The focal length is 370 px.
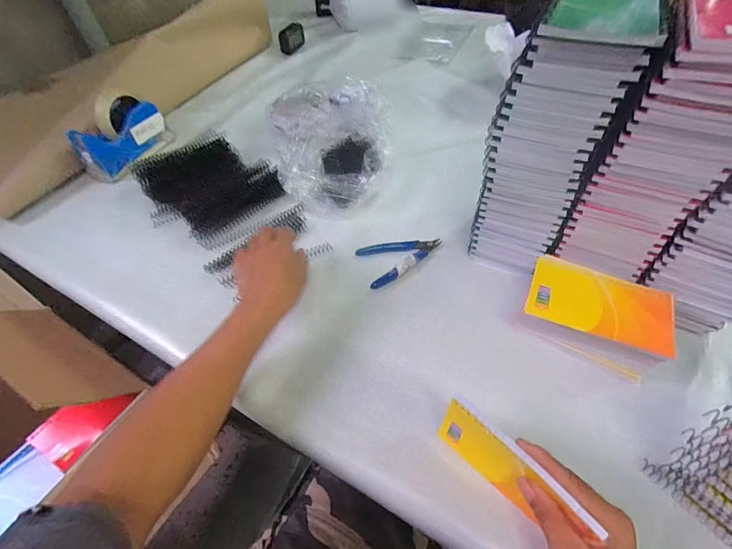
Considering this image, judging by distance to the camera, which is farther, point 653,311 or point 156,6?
point 156,6

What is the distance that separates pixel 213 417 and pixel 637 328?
1.336 ft

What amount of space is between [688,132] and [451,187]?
1.147 ft

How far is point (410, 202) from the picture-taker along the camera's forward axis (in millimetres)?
595

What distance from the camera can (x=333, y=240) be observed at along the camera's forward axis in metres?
0.543

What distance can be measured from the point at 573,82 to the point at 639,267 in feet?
0.702

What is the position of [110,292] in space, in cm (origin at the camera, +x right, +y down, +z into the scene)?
(-35.6, 2.5, 51.5)

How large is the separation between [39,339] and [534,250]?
73.9 cm

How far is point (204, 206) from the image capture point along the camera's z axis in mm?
585

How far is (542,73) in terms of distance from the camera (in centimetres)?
31.7

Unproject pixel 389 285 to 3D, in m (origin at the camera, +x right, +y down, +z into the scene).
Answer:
(0.031, 0.014, 0.484)

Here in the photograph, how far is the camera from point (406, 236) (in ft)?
1.805

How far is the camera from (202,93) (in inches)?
32.78

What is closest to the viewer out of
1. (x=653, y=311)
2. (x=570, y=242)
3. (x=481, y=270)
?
(x=653, y=311)

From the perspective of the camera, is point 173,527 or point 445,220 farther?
point 173,527

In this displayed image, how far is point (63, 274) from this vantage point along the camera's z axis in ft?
1.781

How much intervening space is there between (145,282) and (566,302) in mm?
532

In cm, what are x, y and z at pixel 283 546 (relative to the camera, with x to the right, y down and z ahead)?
(-9.4, 30.8, 42.0)

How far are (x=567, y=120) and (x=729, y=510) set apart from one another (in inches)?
13.30

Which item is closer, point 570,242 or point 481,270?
point 570,242

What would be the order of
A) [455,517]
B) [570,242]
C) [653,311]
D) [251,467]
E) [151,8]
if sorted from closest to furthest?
[455,517]
[653,311]
[570,242]
[251,467]
[151,8]

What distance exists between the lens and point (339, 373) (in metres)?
0.416

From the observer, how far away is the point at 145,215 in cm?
58.7
